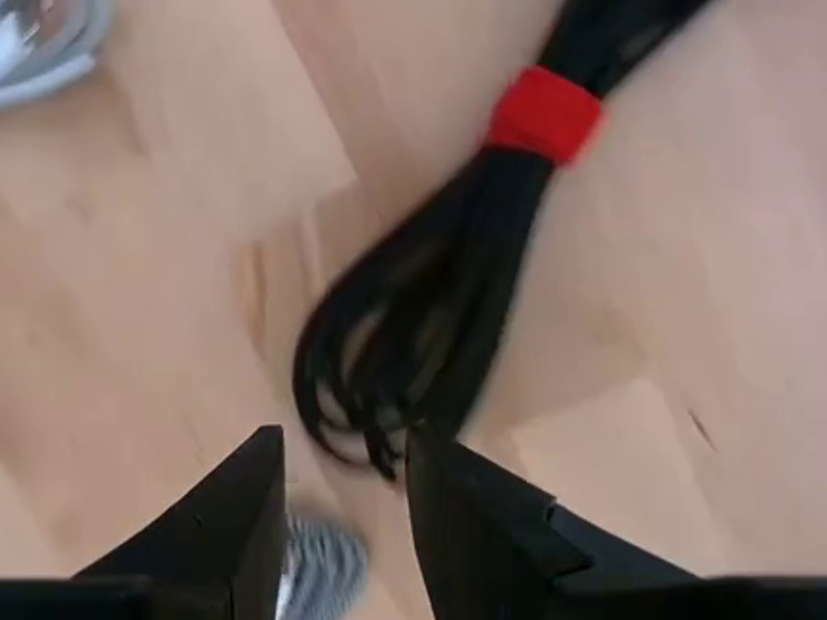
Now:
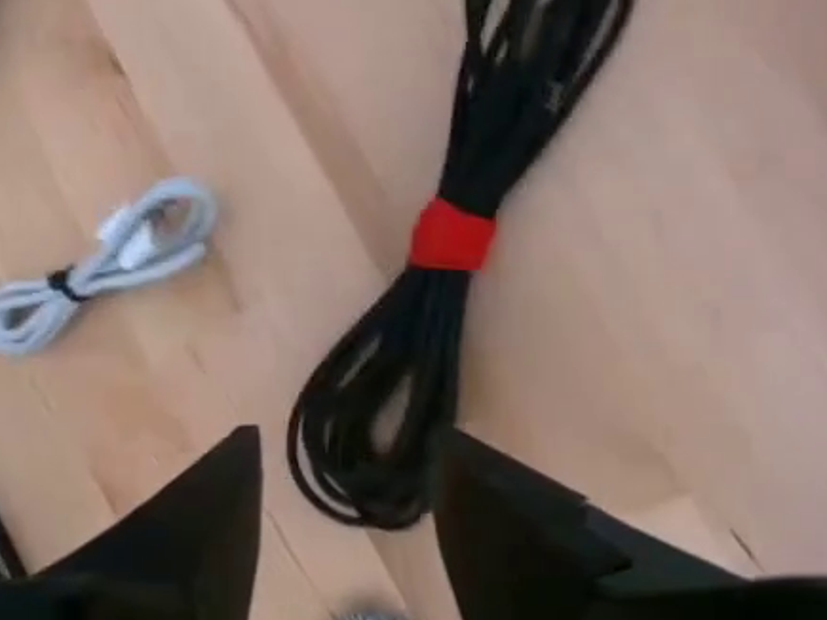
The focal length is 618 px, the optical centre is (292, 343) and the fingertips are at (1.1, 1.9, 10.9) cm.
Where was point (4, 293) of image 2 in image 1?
out of view
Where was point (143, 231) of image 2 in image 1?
[7, 26]
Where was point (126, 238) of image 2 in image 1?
out of view
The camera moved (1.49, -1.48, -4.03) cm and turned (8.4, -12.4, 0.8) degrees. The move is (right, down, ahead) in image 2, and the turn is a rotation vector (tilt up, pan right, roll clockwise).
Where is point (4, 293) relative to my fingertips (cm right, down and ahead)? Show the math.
Match in image 1: out of view, so can't triangulate
Estimated depth ≈ 24.3 cm
Right of the camera = (x - centre x) * depth / focal length = (4 - 292) * 24.3 / 618 = -11.3 cm
Down from the camera = (y - centre y) * depth / focal length = (293 - 343) * 24.3 / 618 = -2.0 cm
From the fingertips = (right, down, depth) - fingertips = (-11.3, -2.0, 24.3) - (1.1, 1.9, 10.9) = (-12.4, -3.9, 13.4) cm
Between the fingers? no
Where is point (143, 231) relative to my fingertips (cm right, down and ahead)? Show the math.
Match in image 1: (7, 26)
Lens distortion: small
With the camera's turn undone = (7, 26) rotated by (-8.4, 12.4, -0.8) degrees = (165, 153)
Shift in y = 153 - 231 = -78 px
Pixels from centre = 153 - 343 = -190 px
Depth = (focal length * move down - pixels from centre * move ahead) / shift = (618 * (-1.48) - (-190) * (-4.03)) / (-78) = (-914.64 - 765.7) / (-78) = -1680.34 / (-78) = 21.5 cm
Right of the camera = (x - centre x) * depth / focal length = (143 - 292) * 21.5 / 618 = -5.2 cm
Down from the camera = (y - centre y) * depth / focal length = (231 - 343) * 21.5 / 618 = -3.9 cm
From the fingertips = (right, down, depth) - fingertips = (-5.2, -3.9, 21.5) - (1.1, 1.9, 10.9) = (-6.3, -5.8, 10.6) cm
Between the fingers? no
